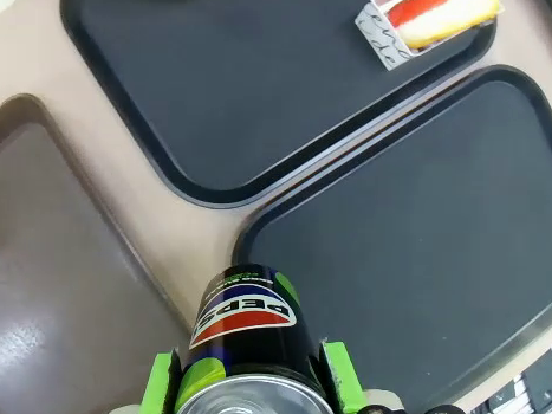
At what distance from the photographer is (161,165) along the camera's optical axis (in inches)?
13.08

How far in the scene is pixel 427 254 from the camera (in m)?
0.364

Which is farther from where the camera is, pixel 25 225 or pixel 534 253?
pixel 534 253

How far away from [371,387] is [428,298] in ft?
0.325

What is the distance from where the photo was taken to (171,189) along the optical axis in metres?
0.333

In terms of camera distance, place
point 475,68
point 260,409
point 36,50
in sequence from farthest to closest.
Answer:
1. point 475,68
2. point 36,50
3. point 260,409

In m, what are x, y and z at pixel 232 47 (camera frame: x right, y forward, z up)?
(-0.034, 0.333, 0.130)

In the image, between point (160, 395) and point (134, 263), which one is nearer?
point (160, 395)

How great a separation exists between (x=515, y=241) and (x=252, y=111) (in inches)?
10.83

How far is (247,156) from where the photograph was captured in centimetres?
34.3

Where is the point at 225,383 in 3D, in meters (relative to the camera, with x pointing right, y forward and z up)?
(-0.013, 0.104, -0.046)

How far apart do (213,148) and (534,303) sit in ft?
1.153

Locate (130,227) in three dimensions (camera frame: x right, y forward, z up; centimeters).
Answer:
(-12.1, 34.3, -1.6)

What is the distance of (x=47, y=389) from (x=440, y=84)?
46.4 cm

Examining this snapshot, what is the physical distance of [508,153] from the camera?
36.0 centimetres

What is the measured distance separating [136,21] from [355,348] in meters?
0.342

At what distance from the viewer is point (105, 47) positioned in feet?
1.063

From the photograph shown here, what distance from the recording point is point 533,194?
0.366 meters

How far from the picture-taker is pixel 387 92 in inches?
13.60

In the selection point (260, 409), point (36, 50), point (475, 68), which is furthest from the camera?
point (475, 68)

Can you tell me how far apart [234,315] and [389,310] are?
0.256m

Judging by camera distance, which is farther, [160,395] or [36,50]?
[36,50]

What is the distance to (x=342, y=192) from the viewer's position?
0.352 m
